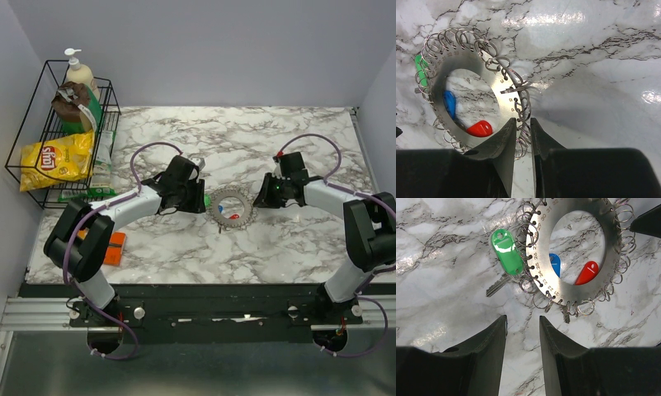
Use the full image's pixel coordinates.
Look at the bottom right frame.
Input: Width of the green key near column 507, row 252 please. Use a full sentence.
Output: The span of the green key near column 507, row 252 from edge to edge is 2.0 centimeters.
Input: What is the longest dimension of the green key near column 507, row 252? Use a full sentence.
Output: The object referred to as the green key near column 507, row 252 is roughly 4.9 centimeters long.
